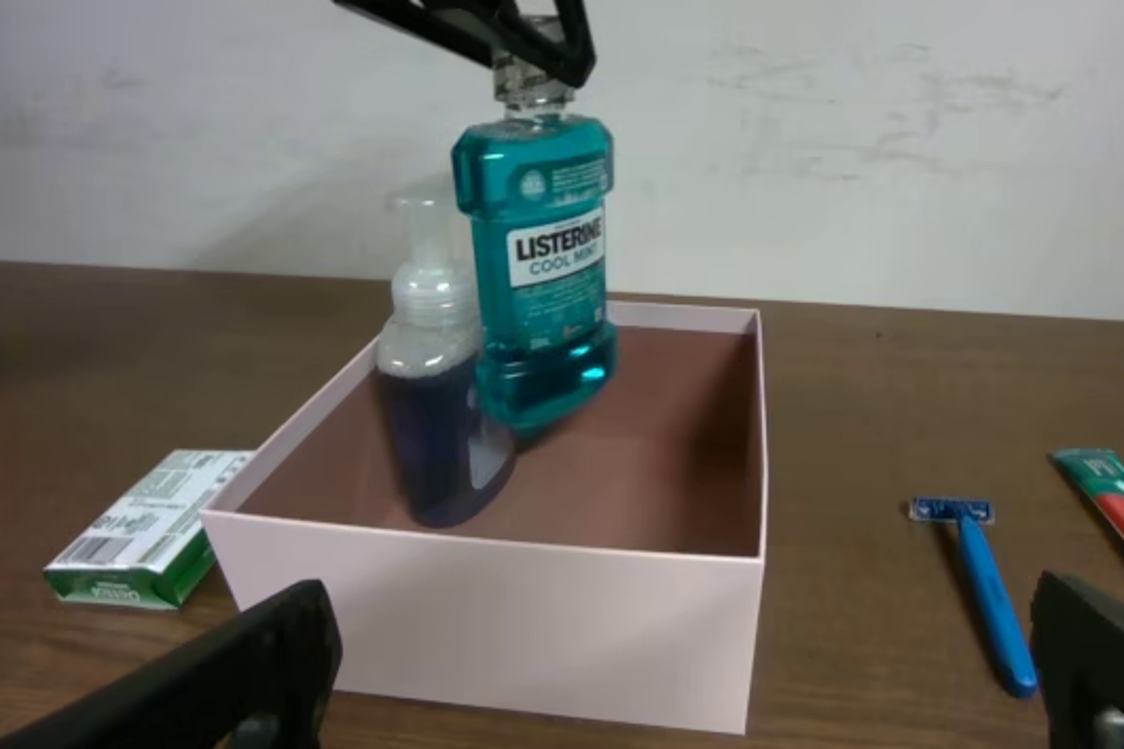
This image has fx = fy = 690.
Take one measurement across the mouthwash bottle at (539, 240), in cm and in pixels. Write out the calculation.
Real span: about 5.6 cm
Edge pixels: (475, 244), (604, 236)
Span in the image = sqrt((604 - 475)^2 + (244 - 236)^2) = 129 px
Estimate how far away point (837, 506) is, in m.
0.379
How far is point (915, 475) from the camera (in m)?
0.405
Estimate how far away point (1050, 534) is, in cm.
36.2
